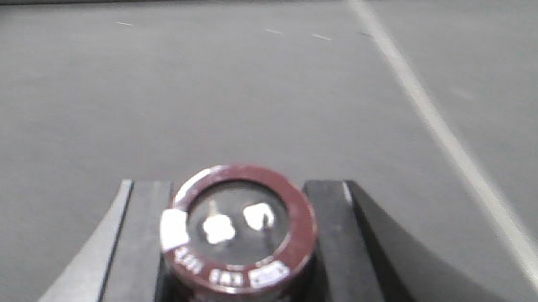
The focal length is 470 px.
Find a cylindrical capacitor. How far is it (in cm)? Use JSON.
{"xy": [239, 226], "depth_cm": 9.3}
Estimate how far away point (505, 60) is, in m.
0.823
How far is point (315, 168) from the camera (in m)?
0.601
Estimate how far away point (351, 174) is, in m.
0.590
